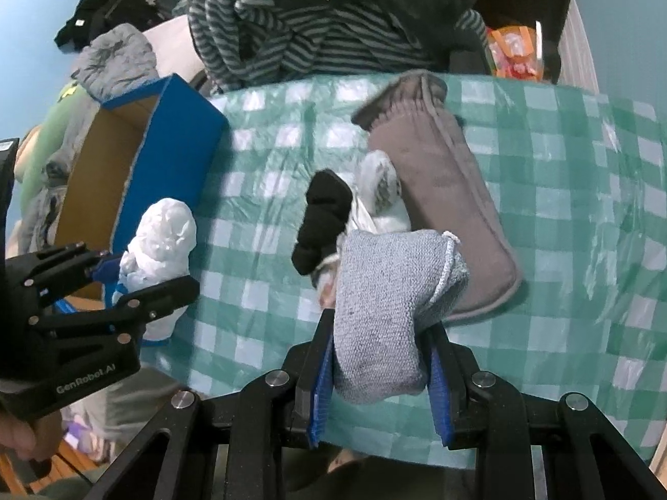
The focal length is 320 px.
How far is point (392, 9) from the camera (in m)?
0.375
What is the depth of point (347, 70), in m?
0.523
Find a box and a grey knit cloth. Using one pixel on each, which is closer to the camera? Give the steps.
Box: at (151, 141), depth ~ 25.7 cm
Grey knit cloth: at (399, 282), depth ~ 10.0 cm
Comparison: 10.0 < 25.7
Closer to the camera: grey knit cloth
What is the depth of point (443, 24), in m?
0.382
